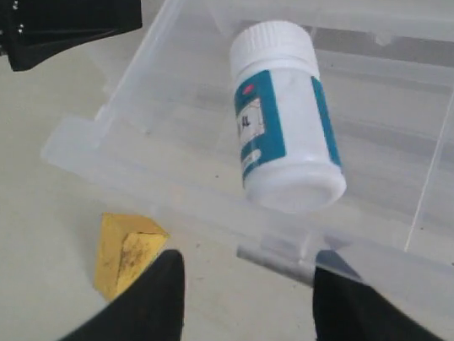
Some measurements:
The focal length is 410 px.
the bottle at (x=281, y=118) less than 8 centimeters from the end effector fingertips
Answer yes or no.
yes
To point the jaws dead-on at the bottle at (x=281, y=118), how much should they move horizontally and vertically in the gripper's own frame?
right: 0.8 centimeters, up: 4.6 centimeters
